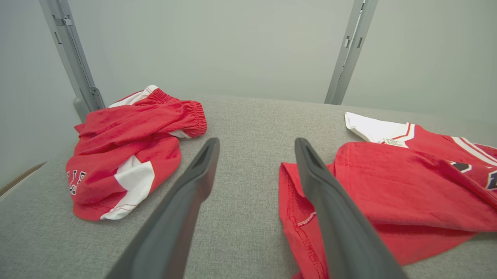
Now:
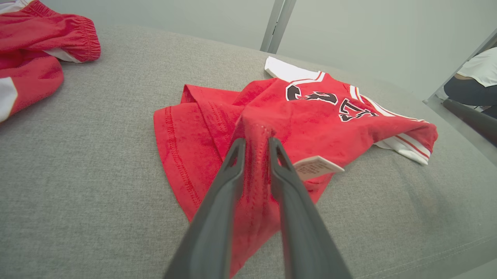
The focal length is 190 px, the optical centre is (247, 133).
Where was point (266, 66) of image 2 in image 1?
[348, 124]
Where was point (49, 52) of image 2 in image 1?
[170, 132]
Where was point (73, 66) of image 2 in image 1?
[186, 142]
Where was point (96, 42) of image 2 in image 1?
[204, 121]
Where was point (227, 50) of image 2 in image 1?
[304, 110]
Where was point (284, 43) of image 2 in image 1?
[352, 90]
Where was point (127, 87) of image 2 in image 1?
[230, 160]
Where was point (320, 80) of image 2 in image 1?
[411, 134]
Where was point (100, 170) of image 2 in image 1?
[220, 251]
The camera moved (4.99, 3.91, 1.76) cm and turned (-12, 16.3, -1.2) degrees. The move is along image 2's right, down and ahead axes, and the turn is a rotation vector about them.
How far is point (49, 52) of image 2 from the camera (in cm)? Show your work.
Same point in image 1: (170, 132)
Lens distortion: too large to triangulate
Depth: about 20.9 cm
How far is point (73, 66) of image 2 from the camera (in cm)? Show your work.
Same point in image 1: (186, 142)
Lens distortion: too large to triangulate
Depth: about 23.4 cm
